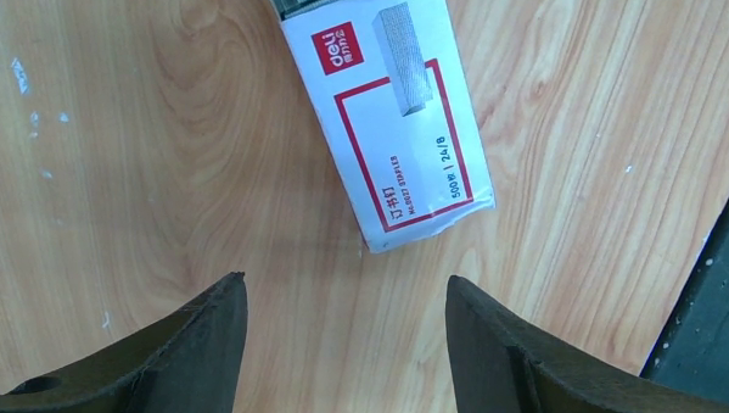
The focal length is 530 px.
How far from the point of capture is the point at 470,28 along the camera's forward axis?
13.9 centimetres

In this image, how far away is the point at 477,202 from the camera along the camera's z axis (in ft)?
0.489

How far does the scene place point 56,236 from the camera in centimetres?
15.3

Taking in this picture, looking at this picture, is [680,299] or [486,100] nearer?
[486,100]

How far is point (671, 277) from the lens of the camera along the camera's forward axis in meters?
0.185

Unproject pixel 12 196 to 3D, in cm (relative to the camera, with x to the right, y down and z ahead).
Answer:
(-10.0, -0.3, 14.6)

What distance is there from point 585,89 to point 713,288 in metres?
0.095

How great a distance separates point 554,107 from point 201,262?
0.115m

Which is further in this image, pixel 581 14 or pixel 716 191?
pixel 716 191

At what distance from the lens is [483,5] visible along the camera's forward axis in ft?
0.449

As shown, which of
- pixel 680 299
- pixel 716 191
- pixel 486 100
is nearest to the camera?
pixel 486 100

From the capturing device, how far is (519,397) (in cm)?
8.6

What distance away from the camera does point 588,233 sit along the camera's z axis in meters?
0.173

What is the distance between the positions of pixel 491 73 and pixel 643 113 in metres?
0.049

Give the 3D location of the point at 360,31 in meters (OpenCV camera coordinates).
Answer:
(-0.001, -0.041, 0.124)

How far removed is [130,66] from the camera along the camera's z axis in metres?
0.134

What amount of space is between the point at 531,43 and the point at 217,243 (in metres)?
0.106

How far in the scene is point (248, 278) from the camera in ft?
0.546

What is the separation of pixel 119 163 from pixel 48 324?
0.065 meters

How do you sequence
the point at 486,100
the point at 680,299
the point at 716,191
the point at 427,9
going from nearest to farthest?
the point at 427,9 → the point at 486,100 → the point at 716,191 → the point at 680,299

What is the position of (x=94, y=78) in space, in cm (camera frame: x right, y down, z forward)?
(-7.0, -3.3, 13.4)

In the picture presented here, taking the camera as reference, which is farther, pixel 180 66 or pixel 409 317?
pixel 409 317

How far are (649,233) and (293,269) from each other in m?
0.118
